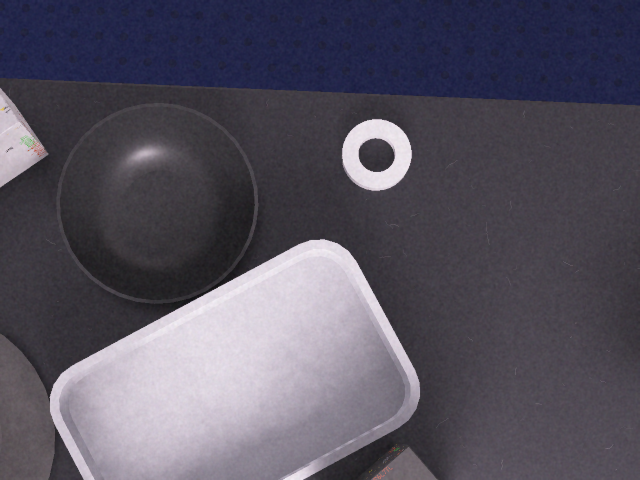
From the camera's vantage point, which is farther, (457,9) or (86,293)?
(457,9)

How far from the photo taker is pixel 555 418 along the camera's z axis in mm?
1835

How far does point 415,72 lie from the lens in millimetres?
2704

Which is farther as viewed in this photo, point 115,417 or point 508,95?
point 508,95

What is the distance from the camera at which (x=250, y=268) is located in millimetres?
1841

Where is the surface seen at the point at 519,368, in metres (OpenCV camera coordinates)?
(0.172, 0.111, 1.838)

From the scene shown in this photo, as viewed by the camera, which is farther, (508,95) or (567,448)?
(508,95)

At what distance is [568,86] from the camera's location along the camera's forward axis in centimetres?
270.6

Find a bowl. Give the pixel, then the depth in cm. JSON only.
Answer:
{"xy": [157, 203], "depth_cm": 184.1}

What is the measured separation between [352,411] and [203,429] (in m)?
0.129

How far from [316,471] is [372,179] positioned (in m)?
0.260

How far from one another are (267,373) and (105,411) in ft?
0.468

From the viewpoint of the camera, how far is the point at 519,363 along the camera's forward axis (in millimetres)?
1838

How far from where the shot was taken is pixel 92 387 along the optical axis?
182.8 centimetres

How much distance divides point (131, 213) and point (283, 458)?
0.248m

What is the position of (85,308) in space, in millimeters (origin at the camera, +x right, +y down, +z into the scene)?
(-202, 59, 1836)

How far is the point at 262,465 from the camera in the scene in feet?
5.986

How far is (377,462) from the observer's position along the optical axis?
5.892ft
